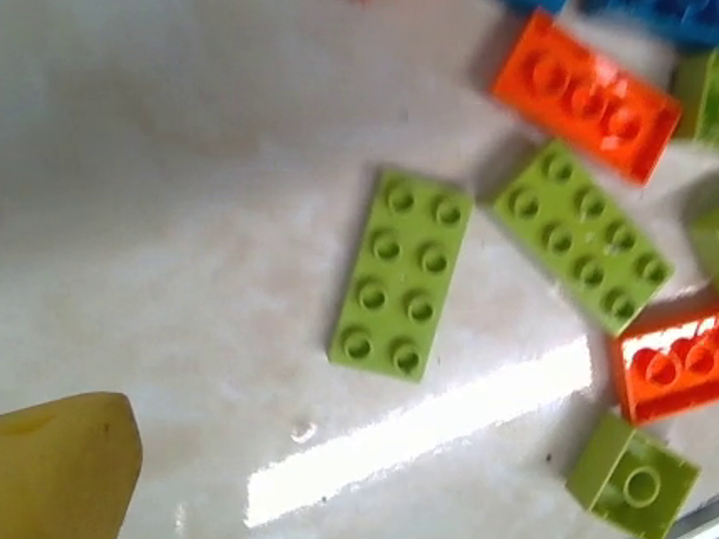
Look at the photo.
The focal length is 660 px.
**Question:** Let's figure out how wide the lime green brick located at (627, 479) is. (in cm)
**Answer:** 3.6 centimetres

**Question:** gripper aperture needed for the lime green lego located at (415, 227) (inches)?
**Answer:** 1.2 inches

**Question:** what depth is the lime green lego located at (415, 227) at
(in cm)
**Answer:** 21.2 centimetres

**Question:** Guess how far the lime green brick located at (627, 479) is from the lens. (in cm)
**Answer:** 22.0 centimetres

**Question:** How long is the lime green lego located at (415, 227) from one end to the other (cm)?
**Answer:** 6.4 centimetres

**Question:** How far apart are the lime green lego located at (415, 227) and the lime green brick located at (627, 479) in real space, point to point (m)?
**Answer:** 0.111 metres

